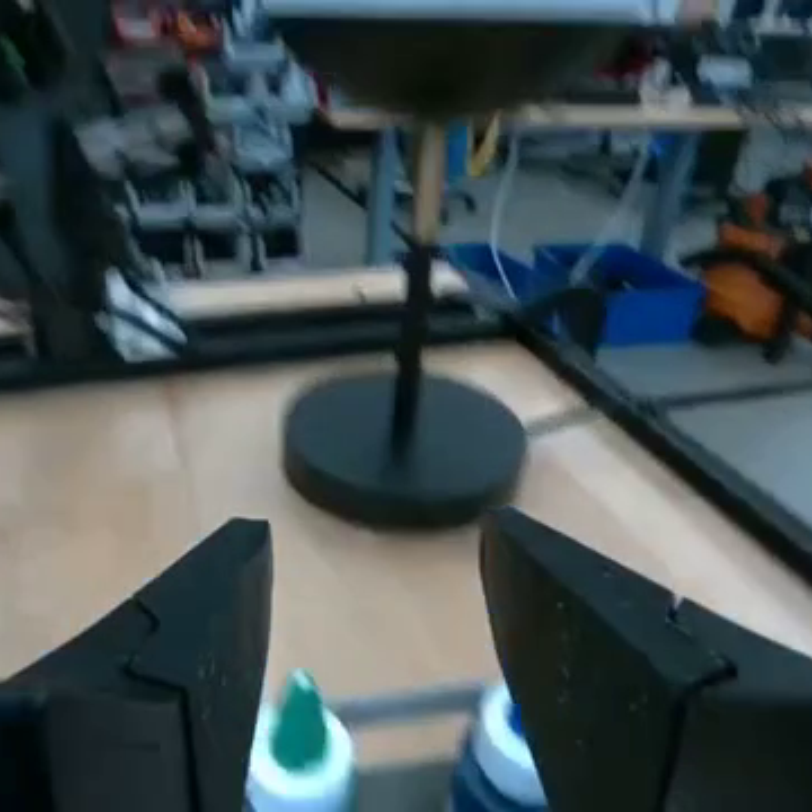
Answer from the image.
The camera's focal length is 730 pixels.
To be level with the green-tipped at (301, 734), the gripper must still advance 4.1 cm.
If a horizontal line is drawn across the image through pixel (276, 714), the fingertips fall above it.
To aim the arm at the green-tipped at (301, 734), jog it 1.2 cm to the left and 7.9 cm down.
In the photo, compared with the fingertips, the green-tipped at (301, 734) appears lower.
